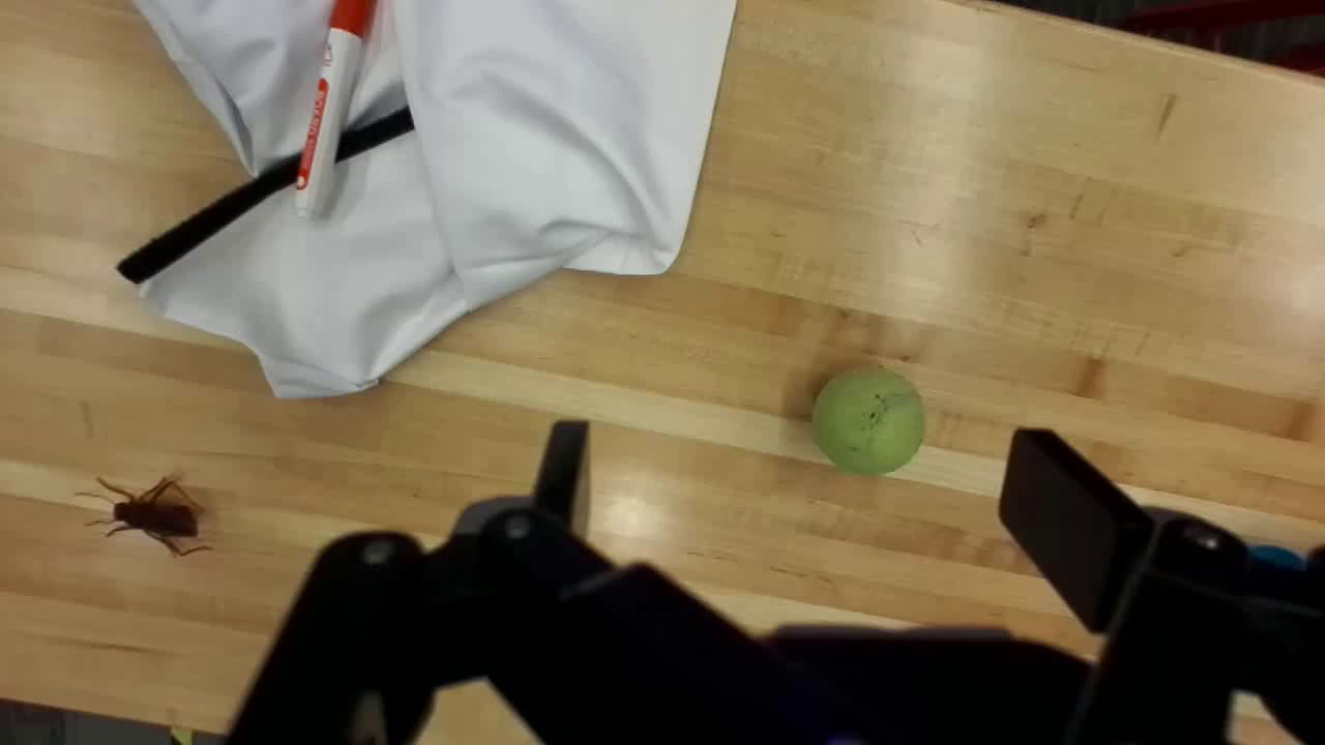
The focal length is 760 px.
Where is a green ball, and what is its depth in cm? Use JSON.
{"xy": [869, 420], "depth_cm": 43.4}
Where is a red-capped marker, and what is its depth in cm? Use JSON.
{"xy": [326, 119], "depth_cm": 40.1}
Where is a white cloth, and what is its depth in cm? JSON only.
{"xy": [559, 124], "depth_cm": 40.4}
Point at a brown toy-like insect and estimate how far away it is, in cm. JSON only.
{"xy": [156, 517], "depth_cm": 48.8}
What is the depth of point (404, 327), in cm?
45.0
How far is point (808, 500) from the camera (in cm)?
50.9
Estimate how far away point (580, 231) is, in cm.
42.8
